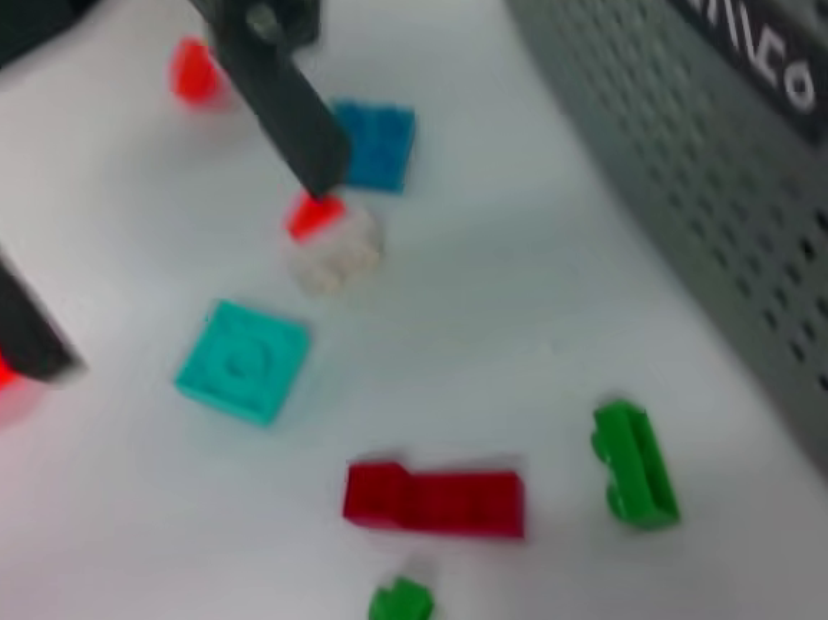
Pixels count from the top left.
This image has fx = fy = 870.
Q1. Could a parallel gripper set to 2 cm close around the blue block at pixel x=246, y=360? Return a boolean.
A1. false

Q2. What is the length of the green block at pixel x=642, y=497 at its widest or tallest, whichever is longer?
A2. approx. 3.4 cm

Q3. In terms of depth, which comes first from the camera: the blue block at pixel x=246, y=360 or the green block at pixel x=642, y=497?
A3. the green block

